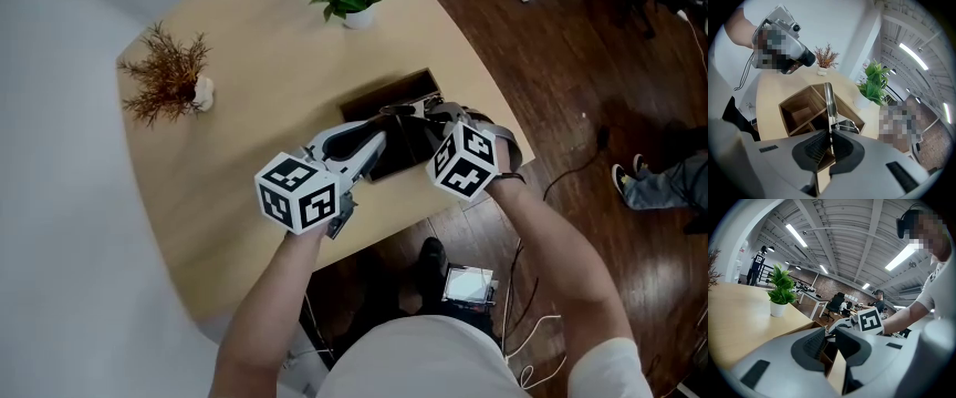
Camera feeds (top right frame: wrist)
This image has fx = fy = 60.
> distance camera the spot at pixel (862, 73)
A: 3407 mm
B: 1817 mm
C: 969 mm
B
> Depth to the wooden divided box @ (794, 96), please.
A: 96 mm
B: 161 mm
B
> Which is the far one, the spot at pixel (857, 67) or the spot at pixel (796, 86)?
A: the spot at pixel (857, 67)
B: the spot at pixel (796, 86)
A
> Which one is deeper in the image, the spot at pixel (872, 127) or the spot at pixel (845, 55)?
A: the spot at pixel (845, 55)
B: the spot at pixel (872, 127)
A
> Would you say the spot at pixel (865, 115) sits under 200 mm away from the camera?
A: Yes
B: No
B
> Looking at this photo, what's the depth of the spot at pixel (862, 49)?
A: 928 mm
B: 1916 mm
A
